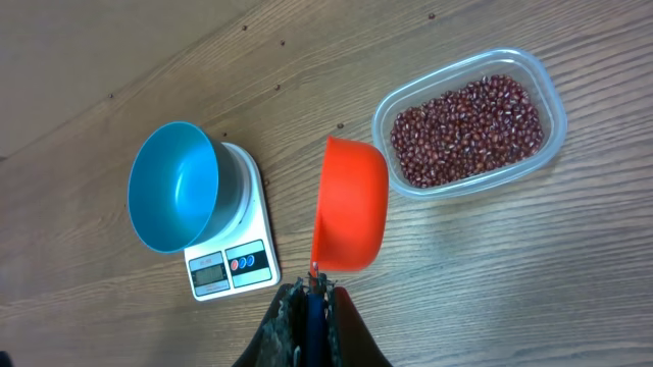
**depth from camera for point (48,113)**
about 71.1 centimetres

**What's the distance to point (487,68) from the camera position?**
about 31.1 centimetres

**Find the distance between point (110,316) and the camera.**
about 58.9 centimetres

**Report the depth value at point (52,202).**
about 73.0 centimetres

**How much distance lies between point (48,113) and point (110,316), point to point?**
about 46.1 centimetres

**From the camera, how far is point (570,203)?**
about 31.3 centimetres

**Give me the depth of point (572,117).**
about 32.1 centimetres

